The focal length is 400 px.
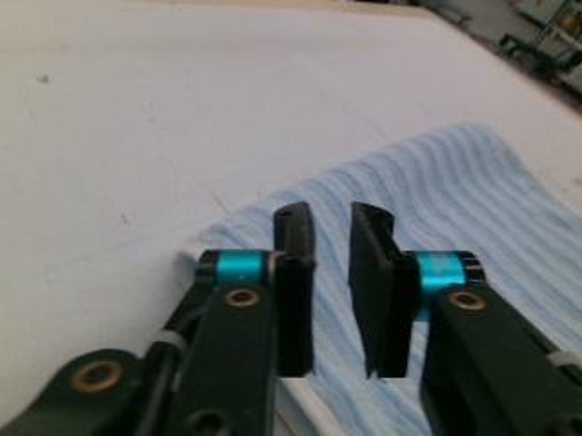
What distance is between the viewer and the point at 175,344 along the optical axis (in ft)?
0.213

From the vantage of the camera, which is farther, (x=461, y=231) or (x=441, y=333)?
(x=461, y=231)

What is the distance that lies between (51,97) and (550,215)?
31.1 cm

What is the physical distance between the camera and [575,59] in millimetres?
2928

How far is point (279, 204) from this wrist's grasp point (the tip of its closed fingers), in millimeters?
80

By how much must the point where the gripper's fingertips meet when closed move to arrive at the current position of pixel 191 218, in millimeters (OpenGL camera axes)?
(-54, 7, -63)

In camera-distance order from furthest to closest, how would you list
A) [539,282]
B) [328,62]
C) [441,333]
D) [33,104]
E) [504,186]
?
[328,62], [504,186], [539,282], [33,104], [441,333]

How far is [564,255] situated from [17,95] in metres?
0.318

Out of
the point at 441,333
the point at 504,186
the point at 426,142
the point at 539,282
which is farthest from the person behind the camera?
the point at 504,186

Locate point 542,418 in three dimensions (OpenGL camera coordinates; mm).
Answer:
(30, -24, -46)

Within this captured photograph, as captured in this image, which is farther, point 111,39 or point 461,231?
point 111,39

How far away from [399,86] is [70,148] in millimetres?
274

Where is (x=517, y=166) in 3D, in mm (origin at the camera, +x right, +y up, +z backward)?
(166, 38, -288)

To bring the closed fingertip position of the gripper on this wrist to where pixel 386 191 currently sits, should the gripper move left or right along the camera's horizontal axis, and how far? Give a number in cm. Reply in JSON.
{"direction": "right", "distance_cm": 4.3}

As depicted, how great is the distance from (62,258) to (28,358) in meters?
0.038

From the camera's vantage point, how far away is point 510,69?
51.1 cm

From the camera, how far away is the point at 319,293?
167 millimetres

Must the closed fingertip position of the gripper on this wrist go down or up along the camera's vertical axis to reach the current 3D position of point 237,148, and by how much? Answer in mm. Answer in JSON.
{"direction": "up", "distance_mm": 46}

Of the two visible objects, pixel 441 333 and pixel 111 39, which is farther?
pixel 111 39

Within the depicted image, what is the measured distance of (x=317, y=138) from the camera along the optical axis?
0.826ft

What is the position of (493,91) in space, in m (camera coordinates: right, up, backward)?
(0.222, 0.138, -0.429)

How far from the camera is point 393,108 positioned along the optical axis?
1.040ft

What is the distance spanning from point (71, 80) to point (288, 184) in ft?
0.426

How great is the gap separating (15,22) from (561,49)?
393.4cm

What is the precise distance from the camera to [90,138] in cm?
18.8

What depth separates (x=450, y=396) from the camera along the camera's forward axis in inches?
2.71

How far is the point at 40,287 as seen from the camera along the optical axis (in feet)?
0.445
